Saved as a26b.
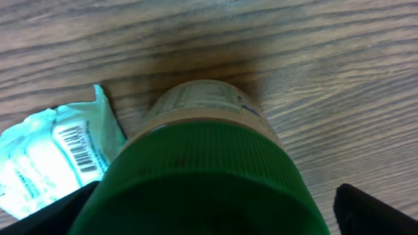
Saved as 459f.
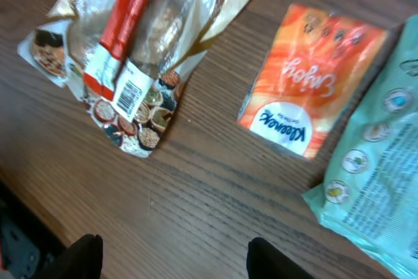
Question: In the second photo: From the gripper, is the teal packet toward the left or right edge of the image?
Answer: right

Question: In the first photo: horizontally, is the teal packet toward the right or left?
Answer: left

